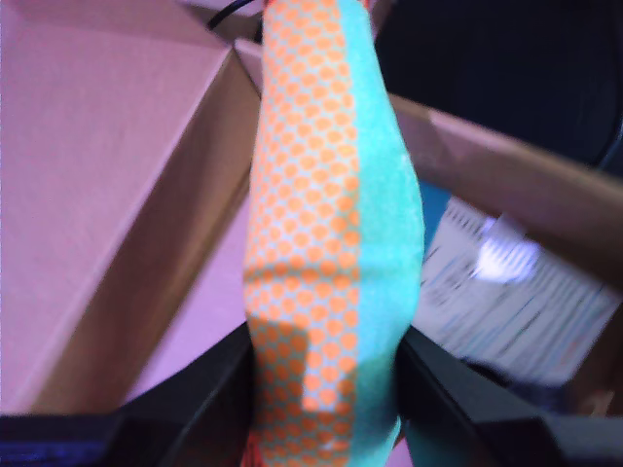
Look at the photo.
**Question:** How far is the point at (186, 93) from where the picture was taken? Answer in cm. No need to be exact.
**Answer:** 19 centimetres

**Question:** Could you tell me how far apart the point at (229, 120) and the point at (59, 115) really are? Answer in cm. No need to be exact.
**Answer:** 9 centimetres

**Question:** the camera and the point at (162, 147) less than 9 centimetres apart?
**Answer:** nope

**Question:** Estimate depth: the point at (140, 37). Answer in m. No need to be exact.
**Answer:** 0.22 metres

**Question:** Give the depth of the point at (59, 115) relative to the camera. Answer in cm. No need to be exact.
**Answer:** 23 centimetres

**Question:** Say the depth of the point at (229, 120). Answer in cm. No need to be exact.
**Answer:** 21 centimetres

